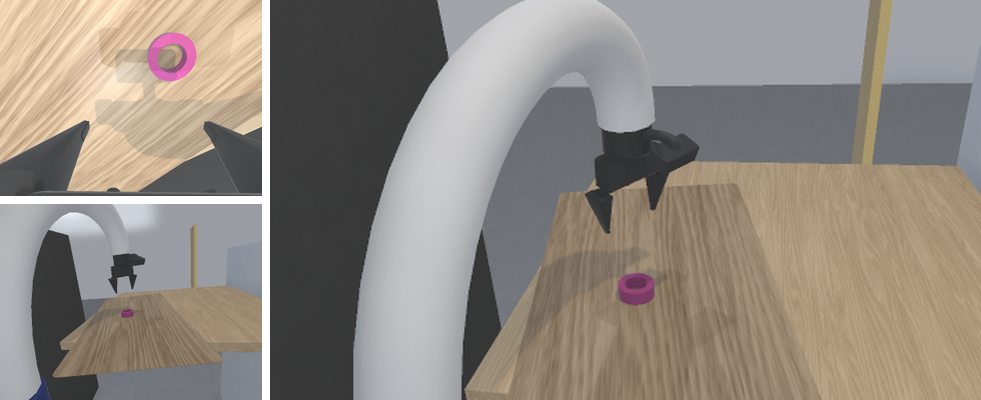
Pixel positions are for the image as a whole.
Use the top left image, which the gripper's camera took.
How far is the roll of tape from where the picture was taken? 18.2 cm
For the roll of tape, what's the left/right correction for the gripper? 4.7 cm right
